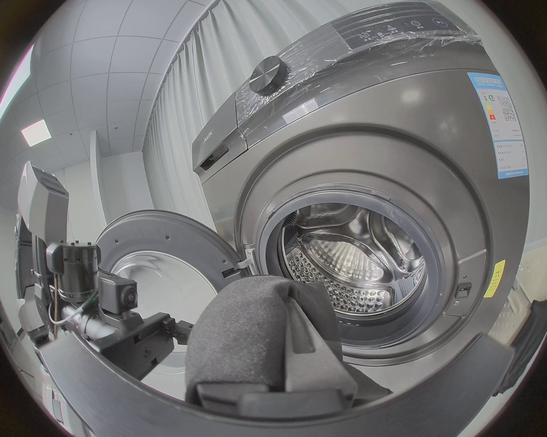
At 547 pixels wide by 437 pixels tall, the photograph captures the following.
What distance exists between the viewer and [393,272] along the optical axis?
39.9 cm

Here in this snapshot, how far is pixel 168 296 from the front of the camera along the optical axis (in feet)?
0.86

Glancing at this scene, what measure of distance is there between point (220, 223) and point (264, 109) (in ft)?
0.93

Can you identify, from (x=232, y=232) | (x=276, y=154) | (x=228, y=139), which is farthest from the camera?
(x=232, y=232)

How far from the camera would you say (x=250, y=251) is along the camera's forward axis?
1.089 feet

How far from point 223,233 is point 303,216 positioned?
1.057 feet

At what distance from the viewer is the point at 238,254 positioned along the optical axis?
0.35 metres

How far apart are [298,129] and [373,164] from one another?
0.10 meters

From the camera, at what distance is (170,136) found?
1.58 metres

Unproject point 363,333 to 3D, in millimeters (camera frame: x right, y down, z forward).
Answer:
(183, 240, 227)

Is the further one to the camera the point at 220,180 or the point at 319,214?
the point at 319,214

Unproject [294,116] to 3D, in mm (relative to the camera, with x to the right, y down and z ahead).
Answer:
(26, -130, 166)

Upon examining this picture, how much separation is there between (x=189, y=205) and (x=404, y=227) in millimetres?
1897

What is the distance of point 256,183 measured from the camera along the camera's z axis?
0.26 meters

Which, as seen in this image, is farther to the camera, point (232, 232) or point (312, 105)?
point (232, 232)

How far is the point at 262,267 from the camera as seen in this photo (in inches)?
12.54

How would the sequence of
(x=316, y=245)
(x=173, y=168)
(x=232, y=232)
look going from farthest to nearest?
(x=173, y=168) > (x=316, y=245) > (x=232, y=232)

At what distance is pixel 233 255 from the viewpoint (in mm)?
323

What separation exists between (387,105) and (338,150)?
0.244ft

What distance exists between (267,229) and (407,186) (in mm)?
218

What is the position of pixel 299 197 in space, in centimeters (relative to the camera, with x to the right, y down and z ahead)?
(3.6, -2.9, 20.8)

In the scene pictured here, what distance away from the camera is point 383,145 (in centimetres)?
12.5
